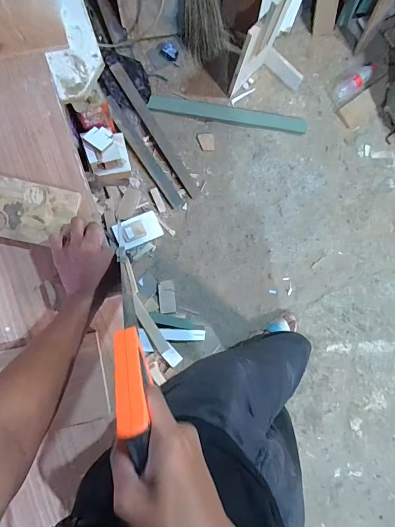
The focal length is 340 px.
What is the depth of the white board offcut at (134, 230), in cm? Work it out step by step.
Opposite edges: (115, 238), (158, 221)
Actual size ~ 17.6 cm
Apparent size = sqrt((158 - 115)**2 + (238 - 221)**2) = 46 px
Distance = focal length * actual size / apparent size = 340 * 17.6 / 46 = 130.1 cm
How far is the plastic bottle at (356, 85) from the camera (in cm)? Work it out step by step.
Opposite edges: (332, 100), (376, 66)
Actual size ~ 23.2 cm
Apparent size = sqrt((376 - 332)**2 + (100 - 66)**2) = 56 px
Distance = focal length * actual size / apparent size = 340 * 23.2 / 56 = 140.9 cm
